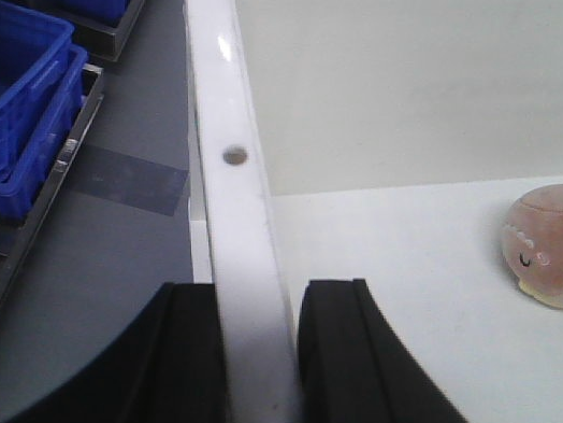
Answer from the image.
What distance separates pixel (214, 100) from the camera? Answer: About 132mm.
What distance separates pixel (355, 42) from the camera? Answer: About 283mm.
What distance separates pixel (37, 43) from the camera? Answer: About 1095mm.
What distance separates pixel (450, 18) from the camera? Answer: About 281mm.
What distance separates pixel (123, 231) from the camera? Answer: About 1181mm.
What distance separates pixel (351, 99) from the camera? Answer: About 319mm.
